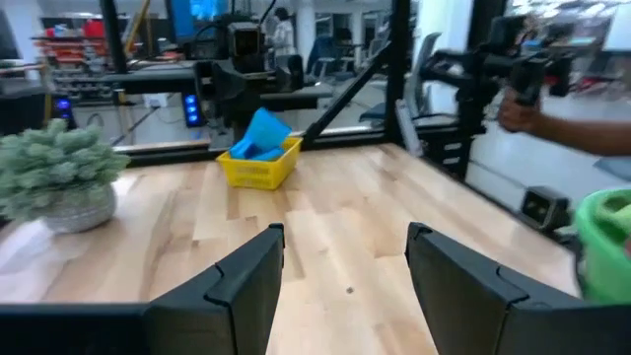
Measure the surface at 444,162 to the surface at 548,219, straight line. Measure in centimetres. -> 48.5 centimetres.
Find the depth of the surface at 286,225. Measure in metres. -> 0.463 metres.
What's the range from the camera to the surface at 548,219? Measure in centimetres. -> 41.1 centimetres.
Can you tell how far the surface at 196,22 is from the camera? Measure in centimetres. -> 108.6 centimetres.
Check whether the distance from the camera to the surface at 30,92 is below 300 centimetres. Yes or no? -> No.
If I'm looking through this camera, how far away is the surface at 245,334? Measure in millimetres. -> 67 millimetres.
